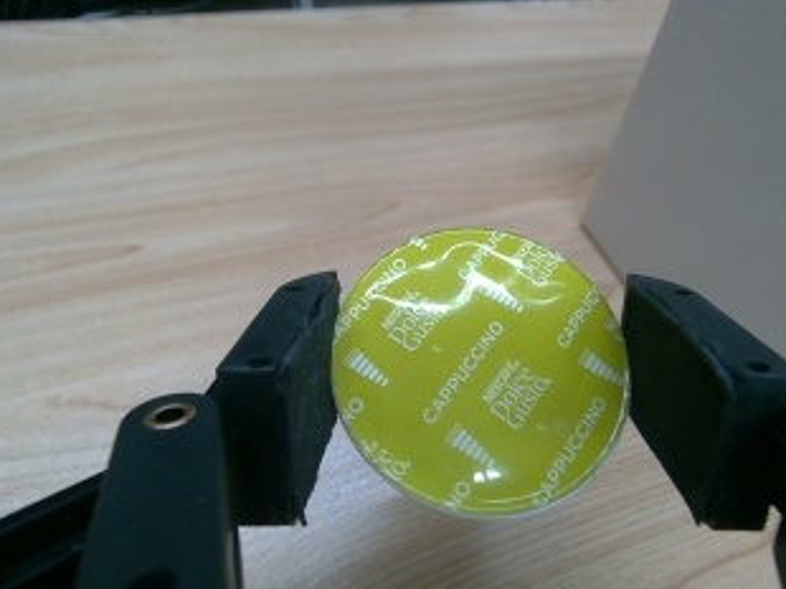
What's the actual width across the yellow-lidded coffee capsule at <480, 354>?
45 millimetres

